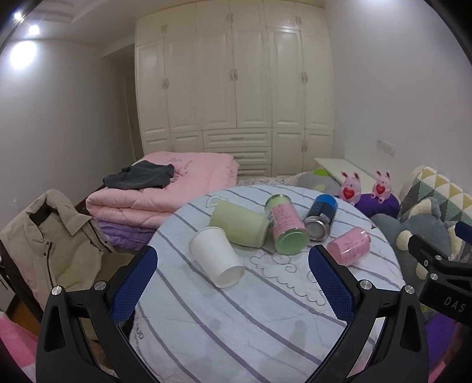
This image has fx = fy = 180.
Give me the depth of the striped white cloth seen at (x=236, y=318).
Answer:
21 centimetres.
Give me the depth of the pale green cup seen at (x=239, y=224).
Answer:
34 centimetres.
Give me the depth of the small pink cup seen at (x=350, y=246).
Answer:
25 centimetres.
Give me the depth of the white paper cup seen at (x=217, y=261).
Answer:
26 centimetres.
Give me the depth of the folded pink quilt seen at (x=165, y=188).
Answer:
100 centimetres.
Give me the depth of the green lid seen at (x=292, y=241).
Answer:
31 centimetres.
